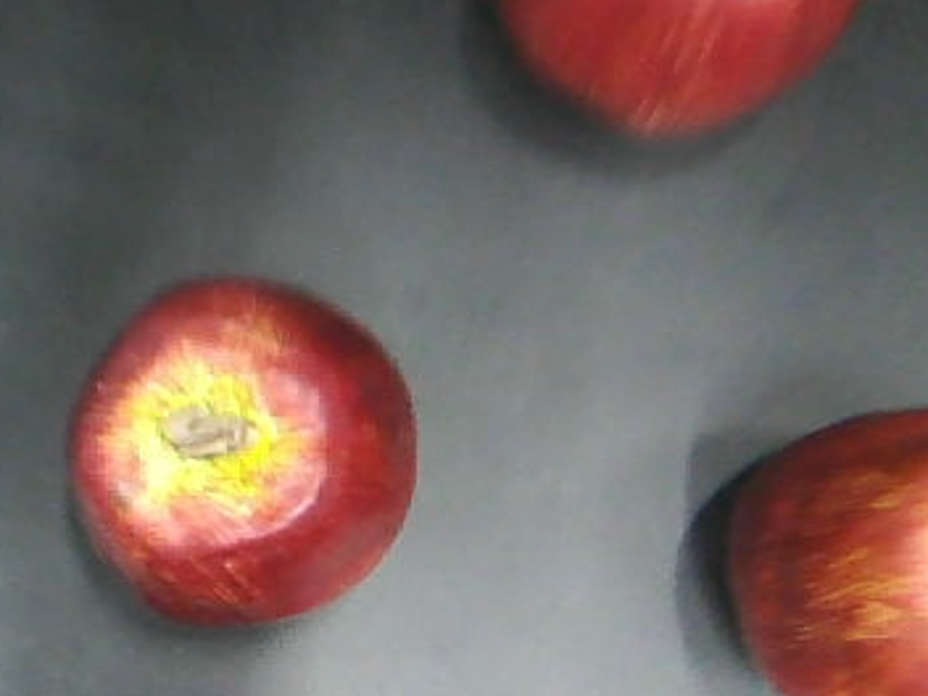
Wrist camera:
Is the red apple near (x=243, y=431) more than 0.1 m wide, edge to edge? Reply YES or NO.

NO.

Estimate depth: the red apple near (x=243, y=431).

247 mm.

